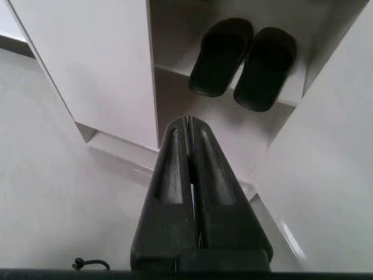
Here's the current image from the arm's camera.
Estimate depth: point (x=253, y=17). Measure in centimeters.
about 45.6cm
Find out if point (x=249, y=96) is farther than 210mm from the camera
yes
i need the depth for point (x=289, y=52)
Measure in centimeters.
about 39.4cm
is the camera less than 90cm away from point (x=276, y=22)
yes
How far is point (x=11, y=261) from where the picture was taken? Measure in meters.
about 0.633m
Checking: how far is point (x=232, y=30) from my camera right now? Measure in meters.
about 0.414m
